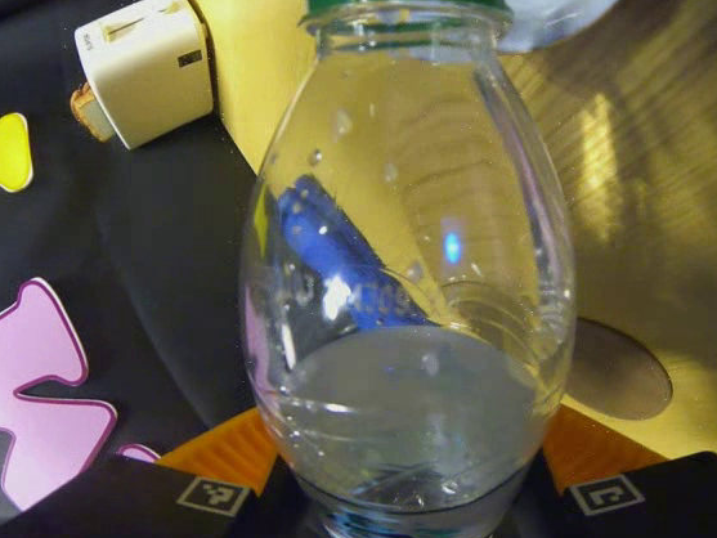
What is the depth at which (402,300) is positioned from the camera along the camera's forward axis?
7.0cm

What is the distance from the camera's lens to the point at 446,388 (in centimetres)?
7.3

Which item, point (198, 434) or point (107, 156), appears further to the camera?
point (107, 156)

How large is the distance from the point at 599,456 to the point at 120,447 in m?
0.483

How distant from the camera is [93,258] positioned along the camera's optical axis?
455 millimetres

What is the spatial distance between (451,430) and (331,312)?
0.036m

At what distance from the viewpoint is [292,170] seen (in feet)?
0.234

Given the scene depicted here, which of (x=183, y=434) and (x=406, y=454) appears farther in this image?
(x=183, y=434)

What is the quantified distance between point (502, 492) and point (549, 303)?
55 millimetres

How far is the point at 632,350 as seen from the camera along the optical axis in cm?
17.7

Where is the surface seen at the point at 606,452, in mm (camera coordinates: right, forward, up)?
(61, 83, -58)

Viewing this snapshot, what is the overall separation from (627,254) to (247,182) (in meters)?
0.509

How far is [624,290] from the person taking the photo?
0.160m

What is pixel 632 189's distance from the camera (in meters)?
0.127

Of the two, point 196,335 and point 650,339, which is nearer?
point 650,339

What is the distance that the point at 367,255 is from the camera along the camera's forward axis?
0.069 metres

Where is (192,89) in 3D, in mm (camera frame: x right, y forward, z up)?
(-240, 489, 270)
